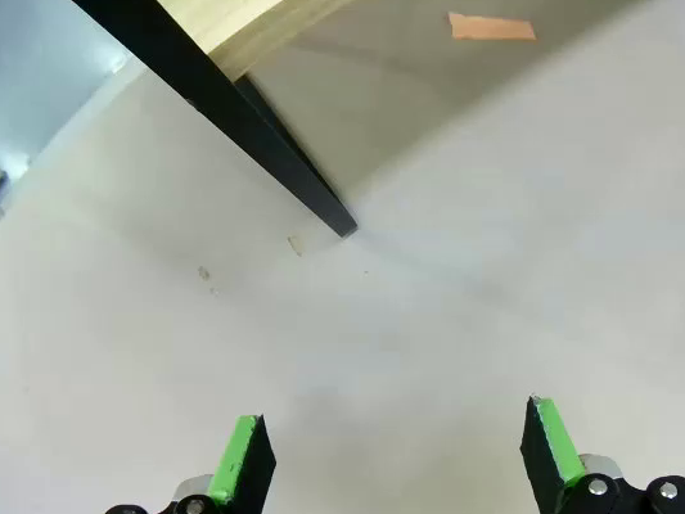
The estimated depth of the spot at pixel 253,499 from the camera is 4.3 in.
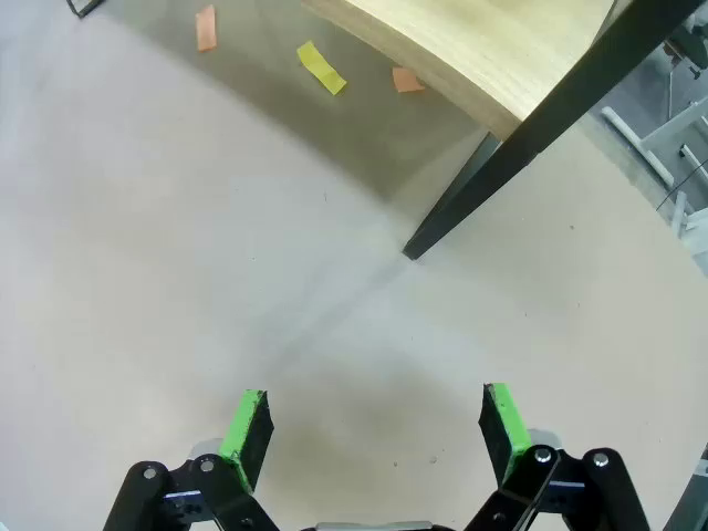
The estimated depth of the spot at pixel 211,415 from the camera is 9.7 in.
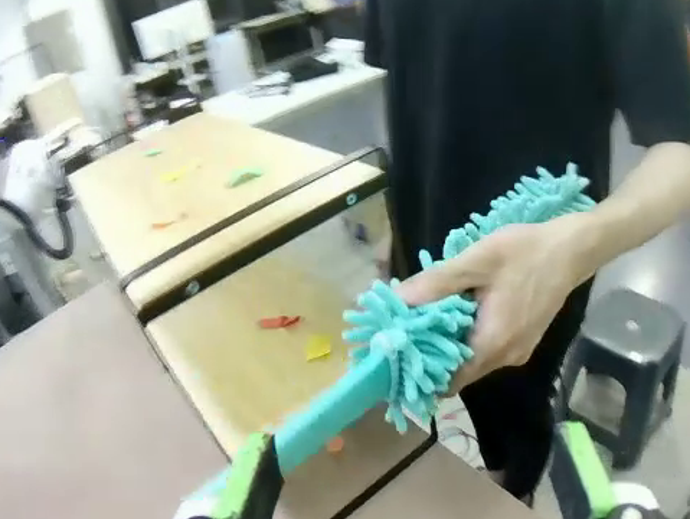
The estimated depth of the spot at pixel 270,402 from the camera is 18.9 in.
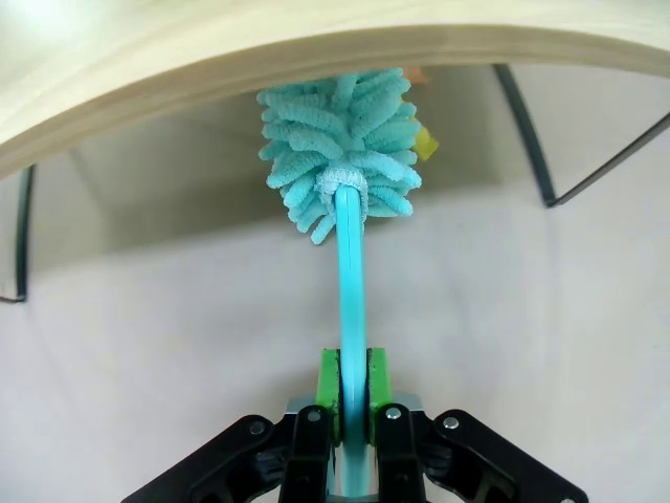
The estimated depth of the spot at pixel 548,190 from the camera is 8.2 in.
